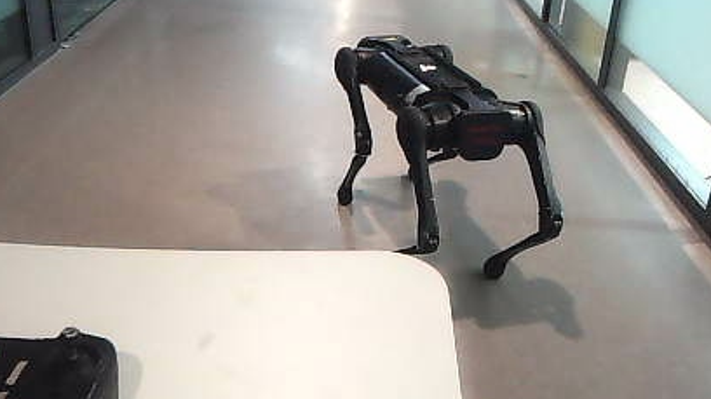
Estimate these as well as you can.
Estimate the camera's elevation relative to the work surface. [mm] It's 311 millimetres up.
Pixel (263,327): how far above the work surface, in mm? It's 0 millimetres up.
